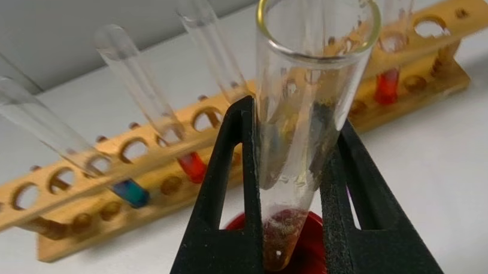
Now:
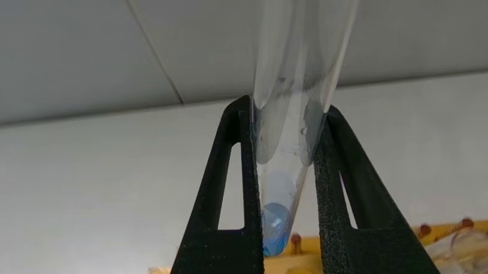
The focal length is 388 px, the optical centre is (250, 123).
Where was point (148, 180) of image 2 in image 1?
[11, 160]
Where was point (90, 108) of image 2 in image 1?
out of view
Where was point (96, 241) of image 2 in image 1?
out of view
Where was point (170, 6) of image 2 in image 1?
out of view
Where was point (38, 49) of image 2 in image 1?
out of view
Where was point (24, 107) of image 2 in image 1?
out of view
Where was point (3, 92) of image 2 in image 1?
out of view
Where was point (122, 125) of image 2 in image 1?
out of view
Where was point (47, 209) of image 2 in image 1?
out of view
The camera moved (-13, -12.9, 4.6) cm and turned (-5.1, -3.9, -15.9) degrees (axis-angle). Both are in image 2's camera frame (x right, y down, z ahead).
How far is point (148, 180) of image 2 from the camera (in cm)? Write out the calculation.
Match in image 1: (11, 160)
Lens distortion: small
Without the rotation = (11, 160) rotated by (5.1, 3.9, 15.9) degrees = (49, 64)
Disparity in y = 64 − 180 = -116 px
Pixels from centre = 64 − 123 = -59 px
Depth = (focal length × move down − pixels from centre × move ahead) ÷ disparity = (388 × (-12.9) − (-59) × 4.6) ÷ (-116) = (-5005.2 − (-271.4)) ÷ (-116) = -4733.8 ÷ (-116) = 40.8 cm
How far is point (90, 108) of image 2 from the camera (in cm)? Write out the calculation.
Match in image 1: out of view, so can't triangulate
Depth ≈ 45.7 cm
